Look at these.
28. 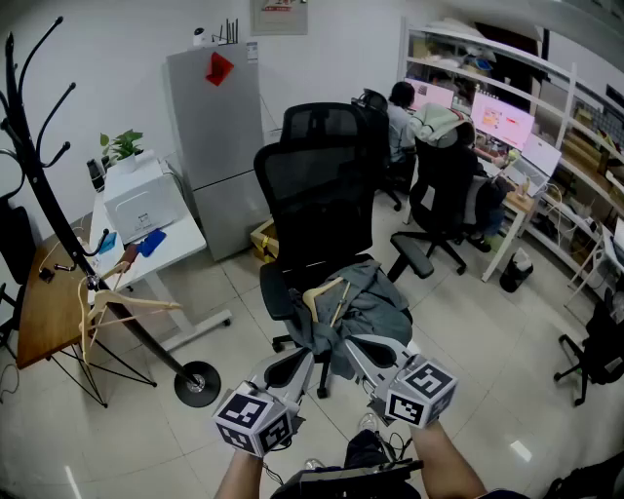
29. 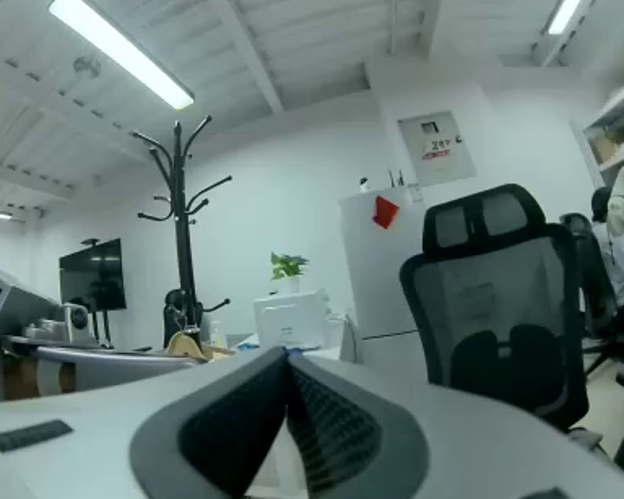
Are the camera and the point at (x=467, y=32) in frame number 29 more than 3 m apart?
No.

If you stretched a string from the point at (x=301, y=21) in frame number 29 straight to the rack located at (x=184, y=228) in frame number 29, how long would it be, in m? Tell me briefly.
Straight line: 1.78 m.

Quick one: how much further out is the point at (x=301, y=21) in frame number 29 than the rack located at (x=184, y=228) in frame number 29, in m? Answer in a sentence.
The point at (x=301, y=21) in frame number 29 sits 0.66 m further back.

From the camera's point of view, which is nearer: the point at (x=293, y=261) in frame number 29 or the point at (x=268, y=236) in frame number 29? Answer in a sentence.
I'd say the point at (x=293, y=261) in frame number 29.

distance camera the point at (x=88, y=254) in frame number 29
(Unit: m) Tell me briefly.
Approximately 2.02 m.

